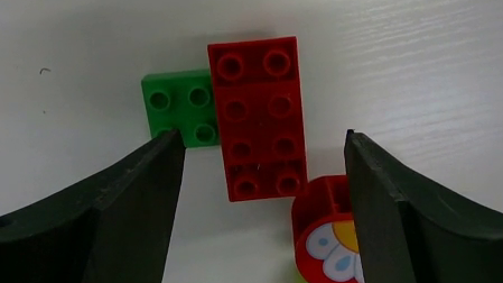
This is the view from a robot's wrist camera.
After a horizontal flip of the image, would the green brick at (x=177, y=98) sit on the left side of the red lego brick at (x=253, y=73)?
no

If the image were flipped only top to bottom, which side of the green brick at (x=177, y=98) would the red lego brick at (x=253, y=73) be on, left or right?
right

